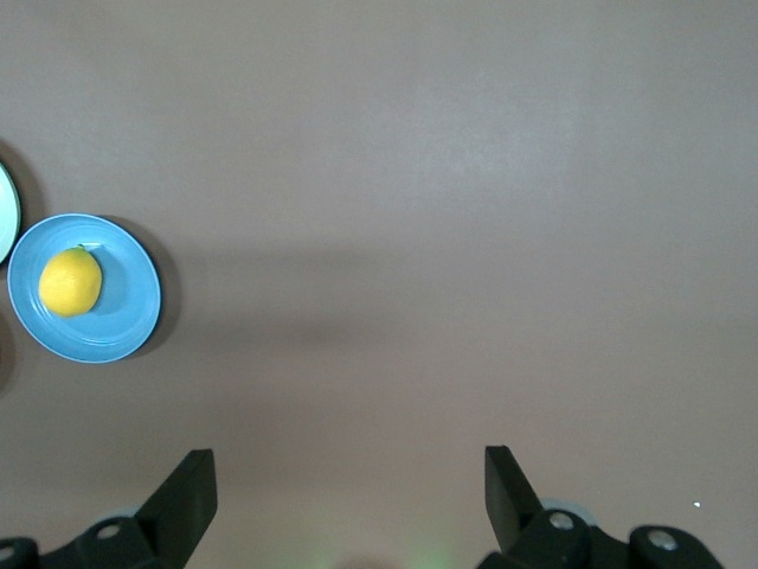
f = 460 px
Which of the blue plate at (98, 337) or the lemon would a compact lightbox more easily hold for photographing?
The lemon
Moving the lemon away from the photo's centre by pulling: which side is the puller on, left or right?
Left
